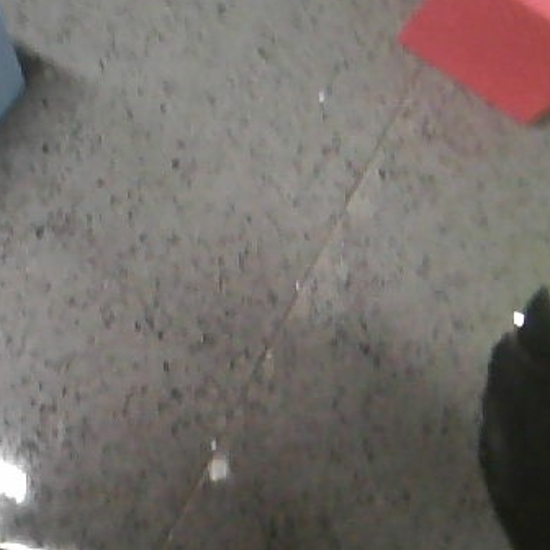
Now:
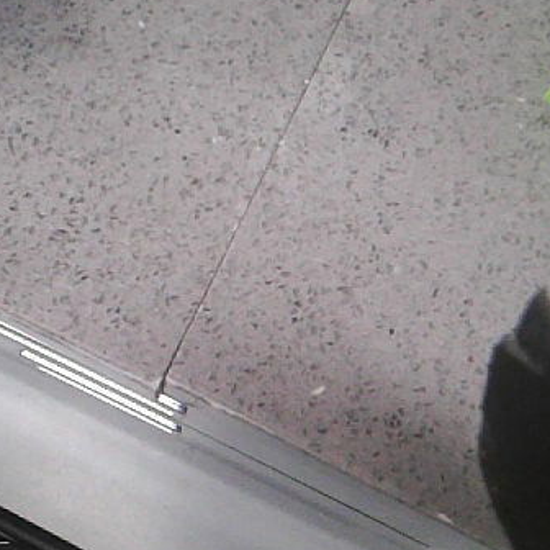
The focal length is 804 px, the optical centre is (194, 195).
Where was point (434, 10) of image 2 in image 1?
[436, 217]
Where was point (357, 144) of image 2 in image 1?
[349, 360]
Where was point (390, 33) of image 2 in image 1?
[389, 239]
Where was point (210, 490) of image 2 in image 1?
hidden
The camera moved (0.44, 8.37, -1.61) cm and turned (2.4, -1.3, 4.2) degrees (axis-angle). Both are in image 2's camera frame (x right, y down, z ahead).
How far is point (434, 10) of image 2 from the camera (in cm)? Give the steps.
Match in image 1: (436, 217)
Lens distortion: small
With the camera's turn undone = (436, 217) rotated by (-2.4, 1.3, -4.2) degrees = (459, 232)
Shift in y = 232 - 10 = 222 px
Pixels from centre = 232 - 195 = 37 px
Depth = (focal length * move down - pixels from centre * move ahead) / shift = (804 * 8.37 - 37 * (-1.61)) / 222 = (6729.48 - (-59.57)) / 222 = 6789.05 / 222 = 30.6 cm
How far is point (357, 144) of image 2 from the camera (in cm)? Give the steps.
Match in image 1: (349, 360)
Lens distortion: small
With the camera's turn undone = (349, 360) rotated by (-2.4, 1.3, -4.2) degrees = (383, 384)
Shift in y = 384 - 144 = 240 px
Pixels from centre = 384 - 195 = 189 px
Depth = (focal length * move down - pixels from centre * move ahead) / shift = (804 * 8.37 - 189 * (-1.61)) / 240 = (6729.48 - (-304.29)) / 240 = 7033.77 / 240 = 29.3 cm
